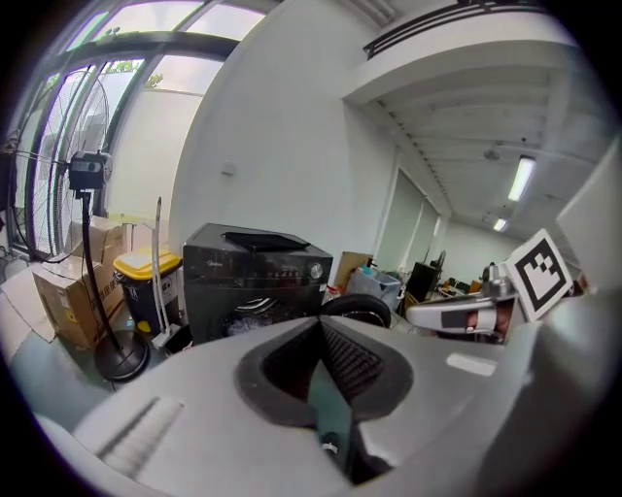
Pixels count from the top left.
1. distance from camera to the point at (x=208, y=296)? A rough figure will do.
approx. 0.41 m
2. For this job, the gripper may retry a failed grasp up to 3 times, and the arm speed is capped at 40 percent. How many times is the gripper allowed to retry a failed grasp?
It may retry a failed grasp up to 3 times.
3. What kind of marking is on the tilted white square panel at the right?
It has a black and white blocky square marker, like a simple QR code.
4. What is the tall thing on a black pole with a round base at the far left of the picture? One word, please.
Fan
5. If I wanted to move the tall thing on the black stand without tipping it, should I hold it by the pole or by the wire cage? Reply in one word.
Pole
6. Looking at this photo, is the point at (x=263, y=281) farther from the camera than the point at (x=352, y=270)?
no
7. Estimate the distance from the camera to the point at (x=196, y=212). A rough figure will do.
approx. 0.87 m
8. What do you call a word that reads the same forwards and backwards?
A palindrome
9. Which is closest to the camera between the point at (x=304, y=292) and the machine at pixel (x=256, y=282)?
the machine at pixel (x=256, y=282)
